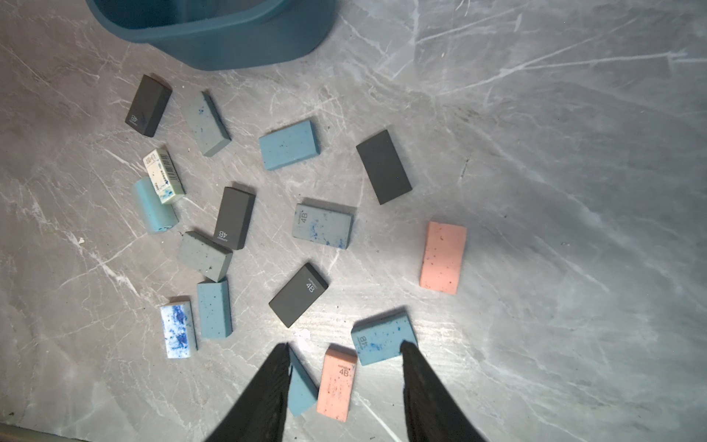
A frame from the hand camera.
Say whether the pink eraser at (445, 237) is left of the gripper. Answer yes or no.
No
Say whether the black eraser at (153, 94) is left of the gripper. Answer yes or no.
Yes
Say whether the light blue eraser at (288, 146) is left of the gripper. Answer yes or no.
Yes
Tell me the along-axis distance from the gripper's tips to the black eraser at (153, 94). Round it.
Approx. 17 cm
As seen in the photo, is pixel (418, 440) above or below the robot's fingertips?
Below
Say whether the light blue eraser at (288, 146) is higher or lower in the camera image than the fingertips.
Higher
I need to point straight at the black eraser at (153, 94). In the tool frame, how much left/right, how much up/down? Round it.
17 cm left / 8 cm up
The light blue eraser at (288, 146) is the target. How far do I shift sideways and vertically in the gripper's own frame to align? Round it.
5 cm left / 5 cm up
